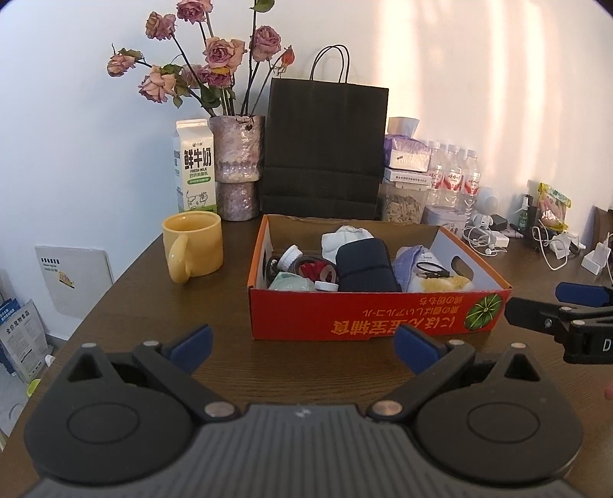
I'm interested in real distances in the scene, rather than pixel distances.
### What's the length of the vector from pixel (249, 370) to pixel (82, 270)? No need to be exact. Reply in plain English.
A straight line from pixel (249, 370) to pixel (82, 270) would be 95 cm long.

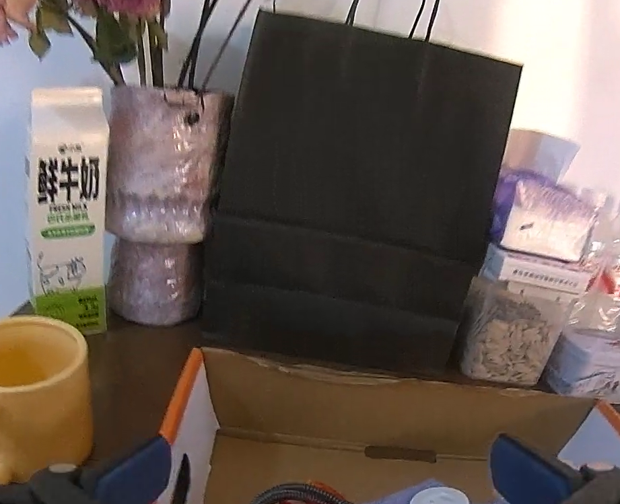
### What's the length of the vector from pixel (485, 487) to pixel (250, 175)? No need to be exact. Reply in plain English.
A straight line from pixel (485, 487) to pixel (250, 175) would be 34 cm long.

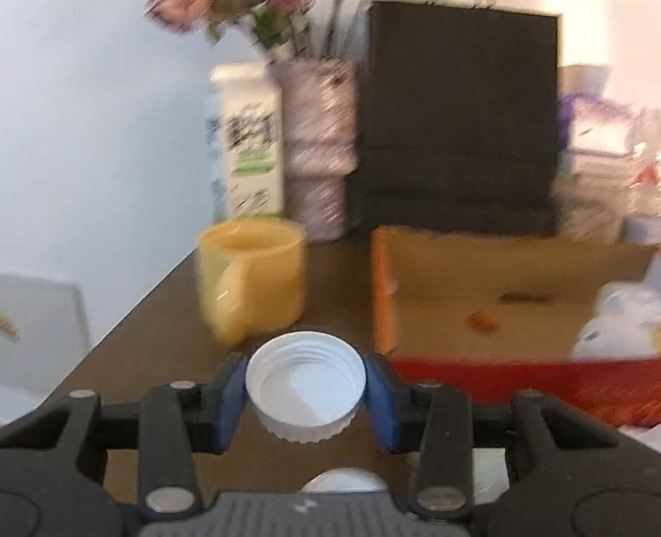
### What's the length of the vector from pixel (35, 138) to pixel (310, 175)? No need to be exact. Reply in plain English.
A straight line from pixel (35, 138) to pixel (310, 175) would be 58 cm long.

